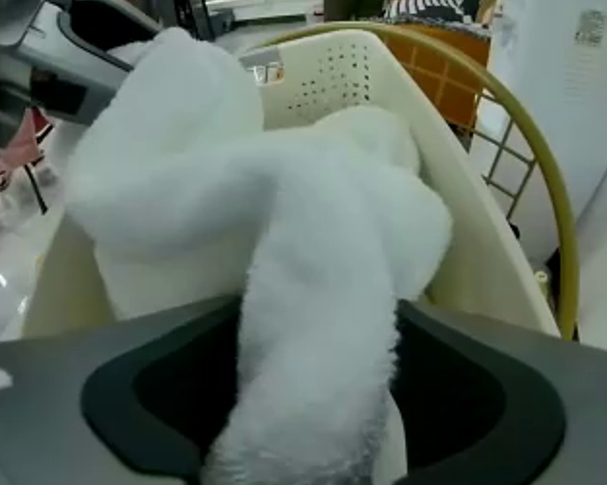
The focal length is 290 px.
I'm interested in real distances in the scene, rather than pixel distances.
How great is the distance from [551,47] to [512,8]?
0.418ft

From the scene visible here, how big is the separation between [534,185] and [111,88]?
754 mm

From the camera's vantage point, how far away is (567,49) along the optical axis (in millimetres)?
305

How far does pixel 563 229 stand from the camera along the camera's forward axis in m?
0.158

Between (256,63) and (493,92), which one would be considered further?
(256,63)

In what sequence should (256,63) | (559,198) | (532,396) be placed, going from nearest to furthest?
(532,396) → (559,198) → (256,63)

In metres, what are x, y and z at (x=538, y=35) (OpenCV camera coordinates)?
(0.394, -0.313, 0.312)

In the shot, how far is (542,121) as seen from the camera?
42.6cm

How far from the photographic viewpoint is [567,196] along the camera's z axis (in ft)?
0.515

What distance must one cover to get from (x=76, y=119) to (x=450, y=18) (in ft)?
6.541

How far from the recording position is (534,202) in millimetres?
581

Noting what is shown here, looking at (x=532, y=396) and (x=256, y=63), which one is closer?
(x=532, y=396)

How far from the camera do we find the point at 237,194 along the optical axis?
8.0cm

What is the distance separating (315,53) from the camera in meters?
0.229

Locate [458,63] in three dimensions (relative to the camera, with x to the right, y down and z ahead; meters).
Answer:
(0.134, -0.146, 0.195)

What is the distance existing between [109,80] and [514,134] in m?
0.640

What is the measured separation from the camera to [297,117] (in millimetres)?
284

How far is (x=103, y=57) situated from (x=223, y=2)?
4.125 meters

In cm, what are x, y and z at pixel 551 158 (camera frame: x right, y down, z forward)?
(17.4, -4.8, 15.9)

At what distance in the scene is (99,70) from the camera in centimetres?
10.5

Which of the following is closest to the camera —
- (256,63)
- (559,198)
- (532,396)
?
(532,396)

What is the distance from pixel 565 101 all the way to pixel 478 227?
529 millimetres
